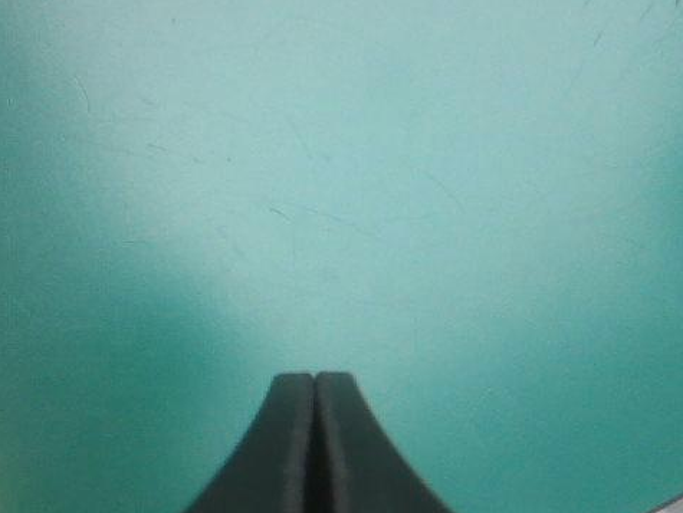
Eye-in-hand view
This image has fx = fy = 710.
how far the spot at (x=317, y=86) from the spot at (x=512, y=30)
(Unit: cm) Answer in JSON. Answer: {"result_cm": 10.3}
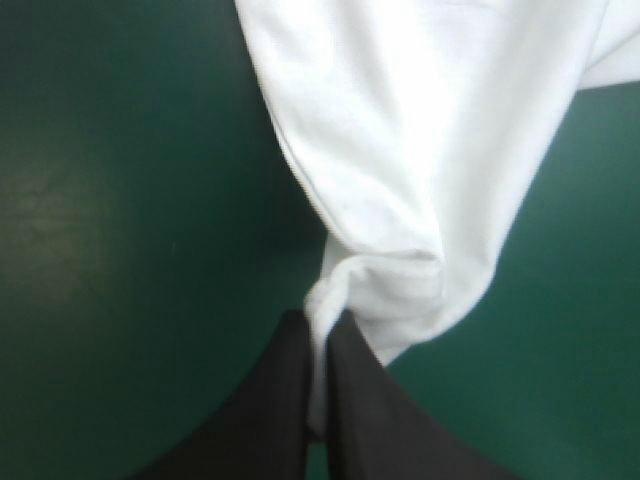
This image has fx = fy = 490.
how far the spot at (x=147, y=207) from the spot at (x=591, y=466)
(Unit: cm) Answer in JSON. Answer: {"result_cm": 22.6}
